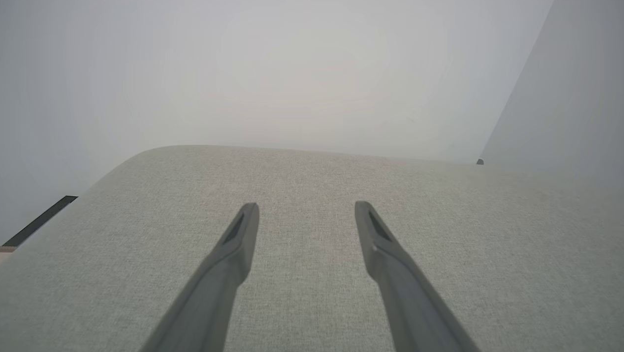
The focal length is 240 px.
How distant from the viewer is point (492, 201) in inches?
14.08

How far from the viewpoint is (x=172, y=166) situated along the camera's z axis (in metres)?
0.413

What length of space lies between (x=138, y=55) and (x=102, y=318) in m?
0.626

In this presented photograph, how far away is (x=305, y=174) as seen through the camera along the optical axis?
1.288ft

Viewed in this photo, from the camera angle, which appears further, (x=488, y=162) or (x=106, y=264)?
(x=488, y=162)

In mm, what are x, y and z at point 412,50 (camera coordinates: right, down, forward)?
(250, -312, 584)

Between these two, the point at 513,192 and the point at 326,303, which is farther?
the point at 513,192

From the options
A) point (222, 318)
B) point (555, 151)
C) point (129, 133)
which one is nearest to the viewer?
point (222, 318)

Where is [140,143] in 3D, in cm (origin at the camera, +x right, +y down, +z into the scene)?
(-51.8, -10.0, 71.1)

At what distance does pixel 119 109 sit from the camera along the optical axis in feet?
2.141

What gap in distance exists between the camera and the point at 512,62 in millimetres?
598

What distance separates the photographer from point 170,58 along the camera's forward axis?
58.6cm

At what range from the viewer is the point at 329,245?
270 millimetres

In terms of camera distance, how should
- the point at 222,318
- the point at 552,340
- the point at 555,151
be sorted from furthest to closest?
the point at 555,151 → the point at 552,340 → the point at 222,318

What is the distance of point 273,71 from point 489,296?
605mm

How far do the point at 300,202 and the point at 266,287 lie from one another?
0.409 feet

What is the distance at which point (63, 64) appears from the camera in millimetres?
584

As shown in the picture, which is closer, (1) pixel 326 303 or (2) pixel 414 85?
(1) pixel 326 303

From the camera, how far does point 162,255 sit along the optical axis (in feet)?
0.827

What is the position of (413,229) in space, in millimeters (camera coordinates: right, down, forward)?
(124, 65, 296)

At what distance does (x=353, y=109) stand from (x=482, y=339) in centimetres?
56.7

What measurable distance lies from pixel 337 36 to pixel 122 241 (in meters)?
0.576

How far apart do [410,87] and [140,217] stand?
65.4cm
